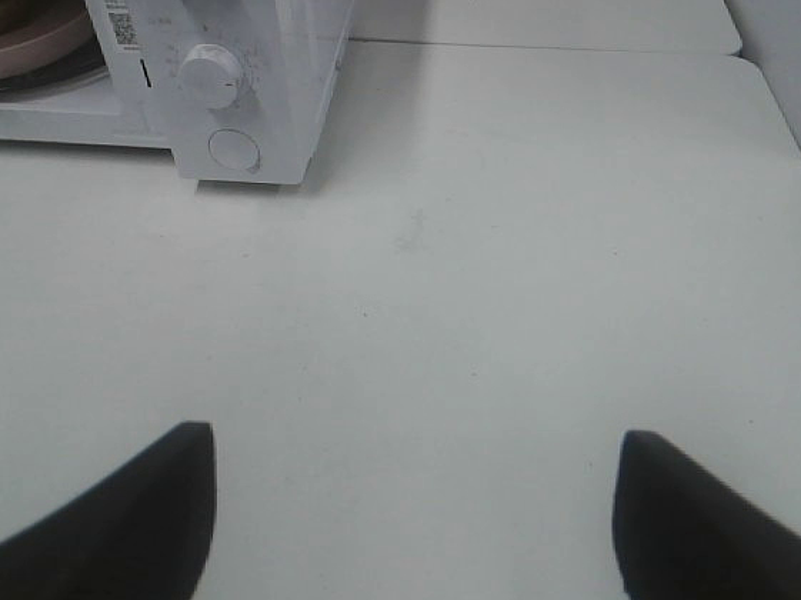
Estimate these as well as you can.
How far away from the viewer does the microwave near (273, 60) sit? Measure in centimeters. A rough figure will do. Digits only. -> 45
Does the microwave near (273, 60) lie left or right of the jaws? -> left
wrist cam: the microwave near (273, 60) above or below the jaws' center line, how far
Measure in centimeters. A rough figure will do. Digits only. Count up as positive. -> 5
